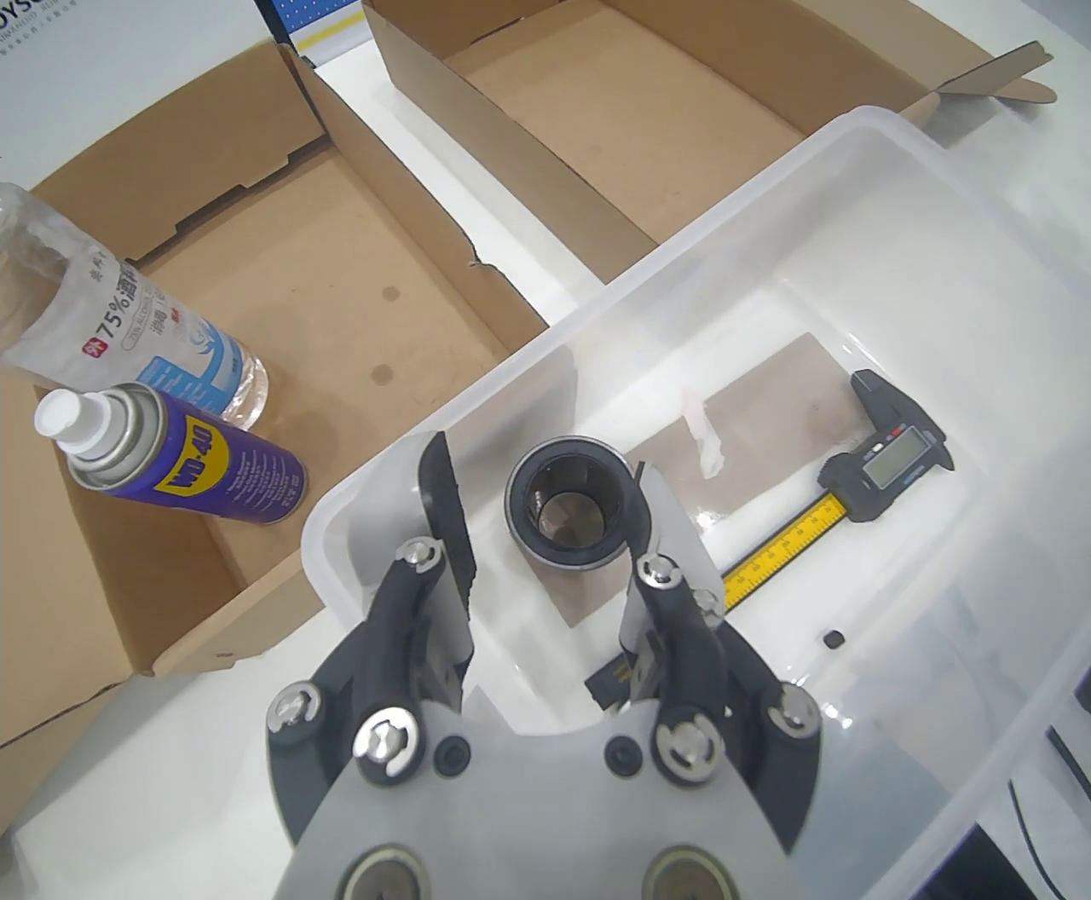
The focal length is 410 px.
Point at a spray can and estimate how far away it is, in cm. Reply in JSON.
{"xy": [130, 441], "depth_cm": 13.6}
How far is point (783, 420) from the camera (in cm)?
22.8
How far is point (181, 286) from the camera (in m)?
0.273
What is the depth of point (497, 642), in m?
0.206
